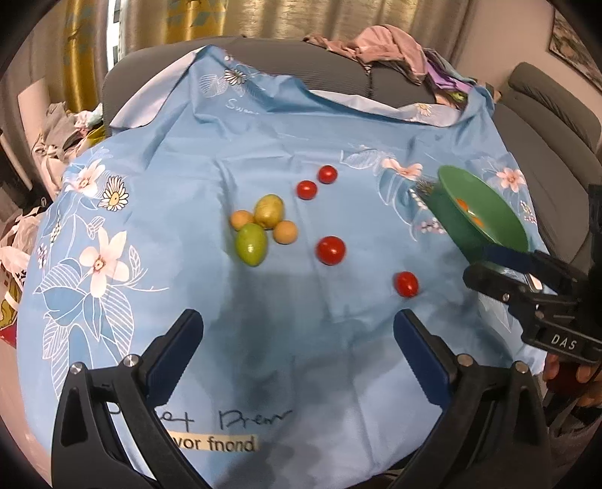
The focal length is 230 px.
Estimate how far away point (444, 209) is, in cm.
27.1
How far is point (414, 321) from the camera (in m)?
0.092
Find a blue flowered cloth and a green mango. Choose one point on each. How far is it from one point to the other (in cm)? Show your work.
Blue flowered cloth: pixel (300, 389), depth ≈ 14.2 cm
Green mango: pixel (251, 238), depth ≈ 22.3 cm
Offset in the image plane ≈ 11.9 cm
Depth offset = 22.3 − 14.2 = 8.1 cm
Straight-line distance = √(offset in the image plane² + depth offset²) = √(11.9² + 8.1²) = 14.4 cm
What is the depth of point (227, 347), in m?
0.173
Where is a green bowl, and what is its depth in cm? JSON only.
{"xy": [500, 226], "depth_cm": 31.7}
